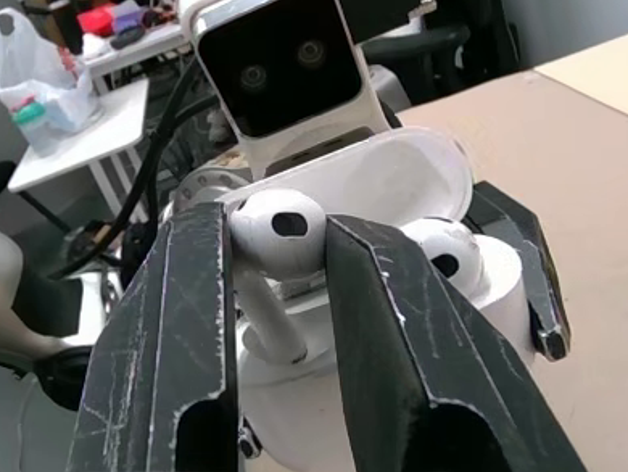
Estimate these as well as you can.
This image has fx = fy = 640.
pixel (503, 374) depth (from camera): 68 mm.
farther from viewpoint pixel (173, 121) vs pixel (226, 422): Pixel (173, 121).
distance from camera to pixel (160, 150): 265 mm.
